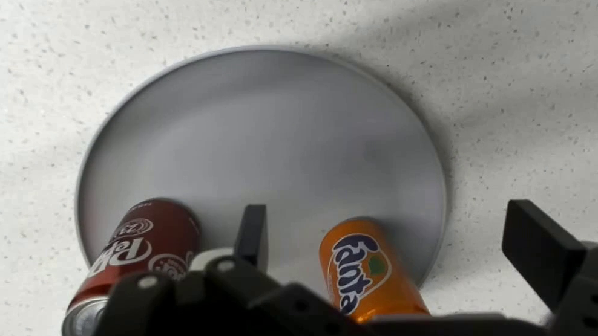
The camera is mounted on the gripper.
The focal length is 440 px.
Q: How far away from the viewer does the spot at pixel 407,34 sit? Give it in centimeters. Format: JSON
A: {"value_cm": 28.6}
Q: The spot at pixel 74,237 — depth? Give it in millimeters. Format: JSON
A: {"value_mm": 330}
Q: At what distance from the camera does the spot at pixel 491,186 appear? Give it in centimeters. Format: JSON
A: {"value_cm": 33.8}
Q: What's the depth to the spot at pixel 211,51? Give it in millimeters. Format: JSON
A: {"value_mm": 281}
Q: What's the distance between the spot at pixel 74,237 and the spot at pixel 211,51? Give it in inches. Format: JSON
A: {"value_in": 6.9}
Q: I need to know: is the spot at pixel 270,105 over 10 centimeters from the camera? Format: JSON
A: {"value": true}
